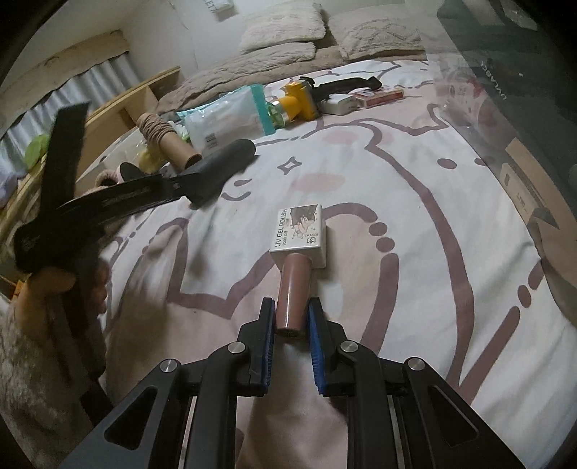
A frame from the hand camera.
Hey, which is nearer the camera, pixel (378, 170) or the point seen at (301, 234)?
point seen at (301, 234)

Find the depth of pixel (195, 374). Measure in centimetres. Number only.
6.6

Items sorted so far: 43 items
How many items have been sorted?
43 items

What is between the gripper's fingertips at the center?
A shiny brown cylinder

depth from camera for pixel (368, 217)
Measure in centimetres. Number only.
14.7

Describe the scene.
A black gripper reaches over a white surface with winding brown bands and dots, with a shiny brown cylinder and a small pale block near its fingertips. Various small items, including a clear and teal packet and something yellow, are clustered toward the back. A dark gripper arm is on the left, and a large grey, glossy object is on the right.

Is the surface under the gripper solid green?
No, it is white with brown markings.

